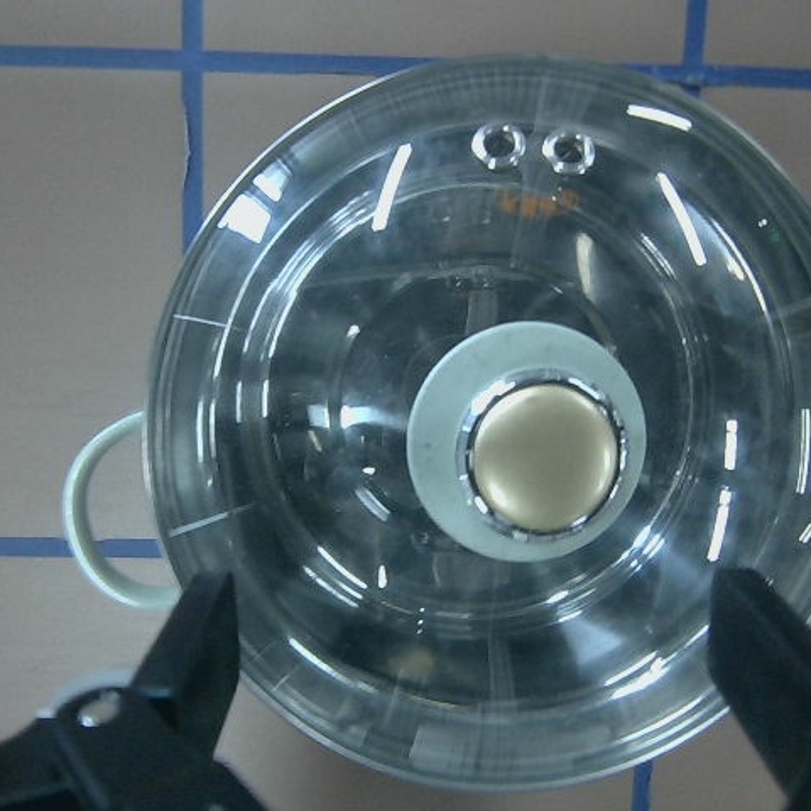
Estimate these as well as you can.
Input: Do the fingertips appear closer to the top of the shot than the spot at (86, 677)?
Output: Yes.
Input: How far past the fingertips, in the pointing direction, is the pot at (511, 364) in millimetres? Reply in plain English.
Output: 65 millimetres more.
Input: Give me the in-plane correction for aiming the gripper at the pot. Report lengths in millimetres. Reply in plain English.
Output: The move is 13 millimetres right and 37 millimetres up.
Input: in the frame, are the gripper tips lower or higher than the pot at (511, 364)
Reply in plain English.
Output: The gripper tips are lower in the frame.
